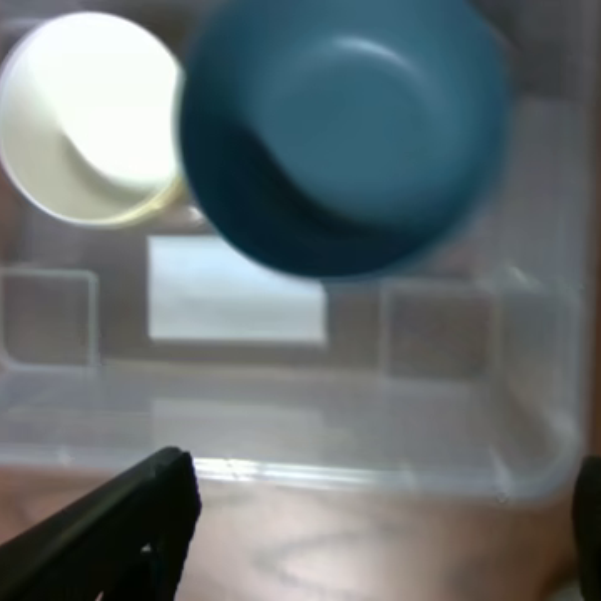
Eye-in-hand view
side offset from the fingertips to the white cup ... left 7.3 inches
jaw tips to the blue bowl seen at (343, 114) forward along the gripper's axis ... 10.7 inches
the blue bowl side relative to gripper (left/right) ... left
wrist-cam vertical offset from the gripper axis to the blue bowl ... up 1.4 inches
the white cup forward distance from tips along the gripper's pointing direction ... 11.5 inches
